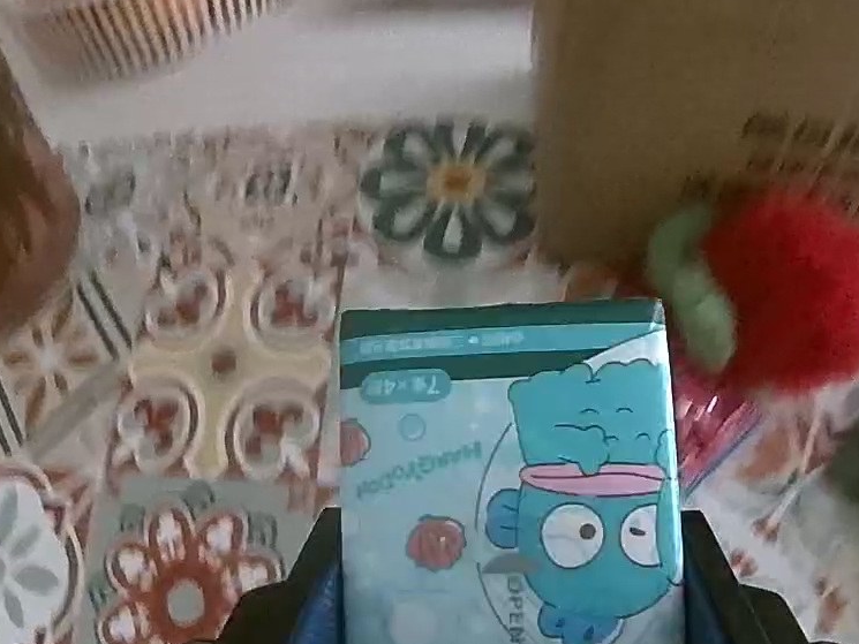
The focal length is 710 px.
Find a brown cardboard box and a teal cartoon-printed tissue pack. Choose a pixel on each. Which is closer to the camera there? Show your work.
Brown cardboard box: pixel (746, 14), depth ≈ 18.6 cm
Teal cartoon-printed tissue pack: pixel (509, 471), depth ≈ 10.1 cm
Comparison: 10.1 < 18.6
Closer to the camera: teal cartoon-printed tissue pack
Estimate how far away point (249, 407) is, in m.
0.270
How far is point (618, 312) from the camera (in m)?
0.108
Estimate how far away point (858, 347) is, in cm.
22.9
